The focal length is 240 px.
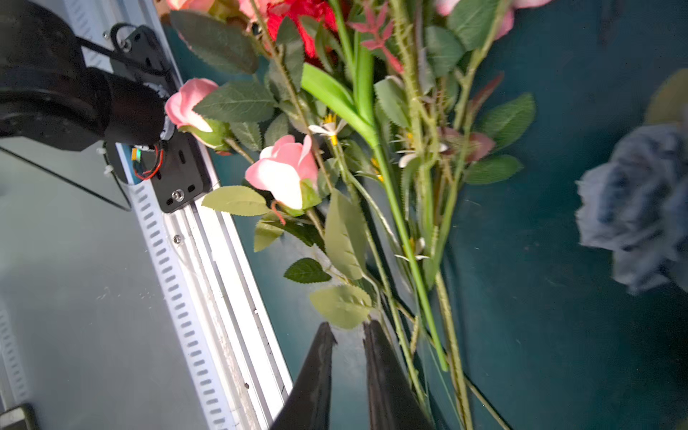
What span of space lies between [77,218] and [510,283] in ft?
1.75

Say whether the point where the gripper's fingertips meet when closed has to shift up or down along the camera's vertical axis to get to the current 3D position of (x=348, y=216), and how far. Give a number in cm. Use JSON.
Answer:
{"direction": "up", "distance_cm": 4.3}

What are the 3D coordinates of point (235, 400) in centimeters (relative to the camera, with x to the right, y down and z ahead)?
(-12.2, 20.7, 27.6)

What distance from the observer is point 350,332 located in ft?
0.77

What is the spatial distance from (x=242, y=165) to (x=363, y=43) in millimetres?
168

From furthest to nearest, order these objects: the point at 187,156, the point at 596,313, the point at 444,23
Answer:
the point at 187,156, the point at 596,313, the point at 444,23

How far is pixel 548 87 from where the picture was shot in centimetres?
18.0

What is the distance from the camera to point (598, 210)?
6.76 inches

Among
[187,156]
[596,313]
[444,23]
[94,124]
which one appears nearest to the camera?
[444,23]

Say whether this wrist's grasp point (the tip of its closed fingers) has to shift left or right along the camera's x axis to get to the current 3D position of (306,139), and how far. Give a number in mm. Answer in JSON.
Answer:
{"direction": "left", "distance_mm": 30}

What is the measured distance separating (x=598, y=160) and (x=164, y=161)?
404 mm

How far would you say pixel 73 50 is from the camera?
0.18 m

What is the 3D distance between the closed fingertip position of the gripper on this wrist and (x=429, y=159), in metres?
0.13

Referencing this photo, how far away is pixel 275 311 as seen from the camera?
258mm

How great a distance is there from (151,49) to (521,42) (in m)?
0.37

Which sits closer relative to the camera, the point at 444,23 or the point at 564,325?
the point at 444,23

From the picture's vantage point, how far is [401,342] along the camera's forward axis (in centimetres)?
21.2

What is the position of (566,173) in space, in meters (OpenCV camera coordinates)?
(0.168, -0.023, 0.181)

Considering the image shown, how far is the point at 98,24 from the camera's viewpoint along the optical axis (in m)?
0.32

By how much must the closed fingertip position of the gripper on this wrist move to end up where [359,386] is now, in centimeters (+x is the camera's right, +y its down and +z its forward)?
(1.6, 11.3, 13.9)

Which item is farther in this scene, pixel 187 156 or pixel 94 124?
pixel 187 156

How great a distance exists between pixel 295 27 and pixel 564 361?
31.5 centimetres

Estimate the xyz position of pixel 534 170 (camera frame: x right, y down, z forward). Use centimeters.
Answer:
(14.8, -2.6, 18.6)

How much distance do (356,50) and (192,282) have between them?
0.29m

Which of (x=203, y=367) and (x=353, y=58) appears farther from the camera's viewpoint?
(x=203, y=367)

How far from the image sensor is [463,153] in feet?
0.54

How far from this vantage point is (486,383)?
7.95 inches
